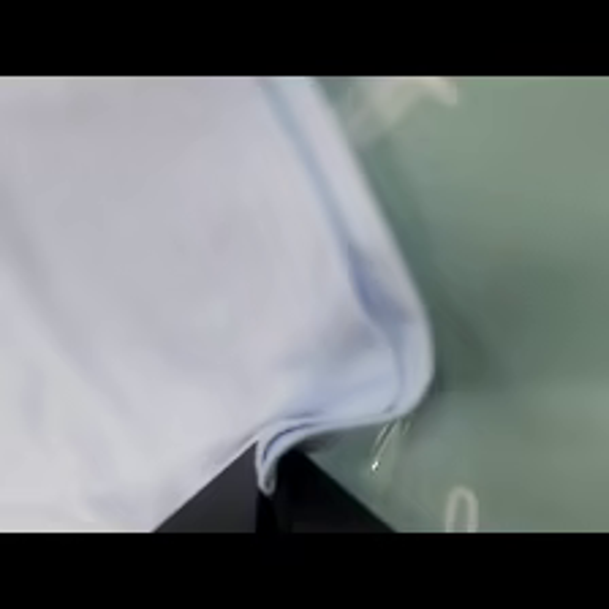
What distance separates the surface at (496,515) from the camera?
around 17.0 cm

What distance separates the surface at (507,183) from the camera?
around 12.6 cm

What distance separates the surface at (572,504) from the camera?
around 15.7 cm

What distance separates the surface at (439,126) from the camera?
around 12.7 cm

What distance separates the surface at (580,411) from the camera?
around 14.4 cm

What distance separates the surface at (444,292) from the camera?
around 14.5 cm

